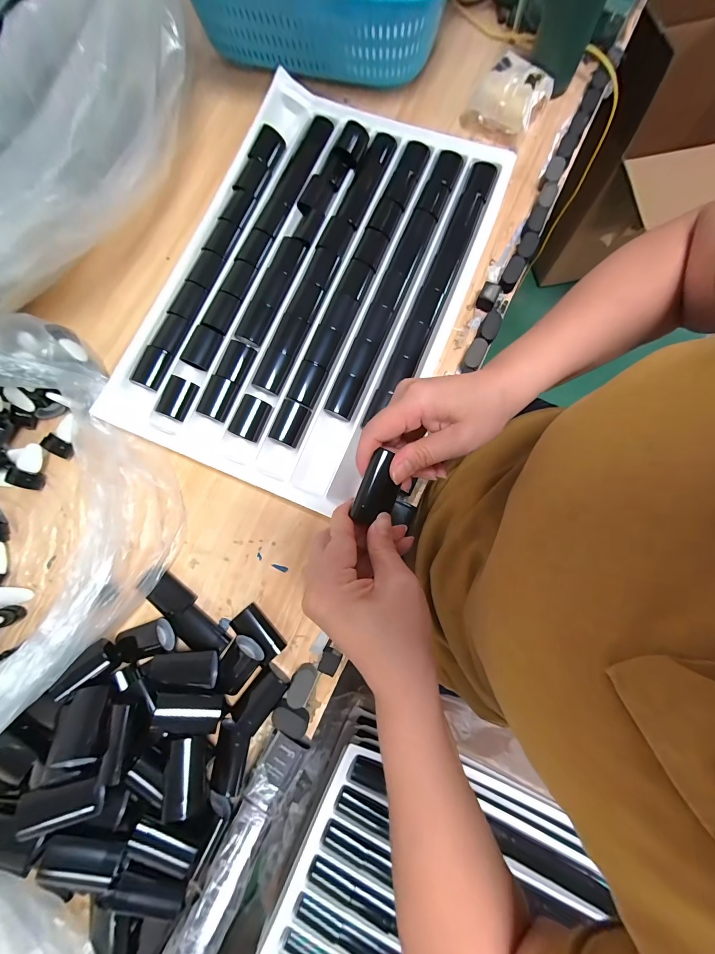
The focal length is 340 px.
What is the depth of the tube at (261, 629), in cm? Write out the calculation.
Edge pixels: (239, 612), (277, 655)
Physical size ≈ 5.9 cm
Size in the image = √((277 − 239)² + (655 − 612)²) = 57 px
Distance from the camera = focal length × physical size ÷ size in the image = 340 × 5.9 ÷ 57 = 35.2 cm
